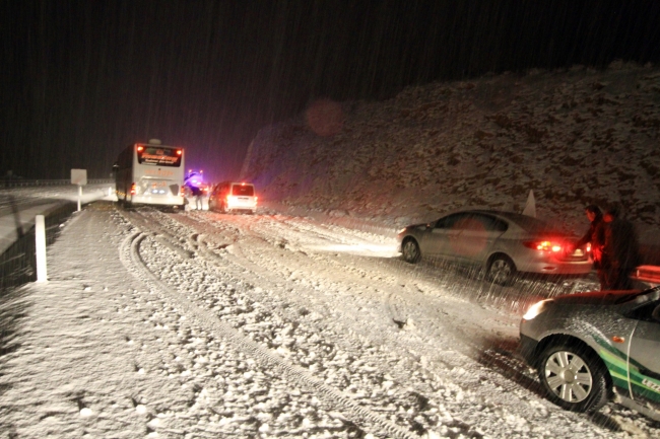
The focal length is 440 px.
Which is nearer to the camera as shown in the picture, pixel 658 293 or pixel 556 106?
pixel 658 293

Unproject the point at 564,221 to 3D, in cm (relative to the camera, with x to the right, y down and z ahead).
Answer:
(900, 8, 1694)

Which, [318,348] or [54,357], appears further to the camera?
[318,348]

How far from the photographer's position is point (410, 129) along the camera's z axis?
30234 mm

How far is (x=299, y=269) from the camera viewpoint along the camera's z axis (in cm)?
971

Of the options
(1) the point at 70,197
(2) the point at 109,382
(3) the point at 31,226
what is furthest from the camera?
(1) the point at 70,197

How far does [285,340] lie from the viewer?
5.46 meters

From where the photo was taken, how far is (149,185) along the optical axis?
75.2 ft

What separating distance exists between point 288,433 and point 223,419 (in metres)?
0.56

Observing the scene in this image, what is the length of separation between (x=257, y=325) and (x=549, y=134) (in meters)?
21.0

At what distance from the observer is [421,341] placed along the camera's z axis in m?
5.76

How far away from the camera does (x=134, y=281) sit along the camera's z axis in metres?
7.69

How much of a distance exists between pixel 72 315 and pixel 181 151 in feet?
63.8

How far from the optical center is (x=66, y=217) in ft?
61.3

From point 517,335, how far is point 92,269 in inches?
295

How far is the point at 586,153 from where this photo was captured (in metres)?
19.7

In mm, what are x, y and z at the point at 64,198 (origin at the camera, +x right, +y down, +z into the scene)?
(-20460, -1643, 33938)

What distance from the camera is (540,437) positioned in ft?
12.1

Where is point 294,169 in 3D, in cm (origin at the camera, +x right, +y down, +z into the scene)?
(-293, -416, 3678)

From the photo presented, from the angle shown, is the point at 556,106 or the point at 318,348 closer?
the point at 318,348

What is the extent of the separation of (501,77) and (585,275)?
25.0 m

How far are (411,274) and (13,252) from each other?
32.6ft

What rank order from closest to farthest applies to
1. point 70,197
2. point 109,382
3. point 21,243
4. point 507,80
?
point 109,382
point 21,243
point 507,80
point 70,197
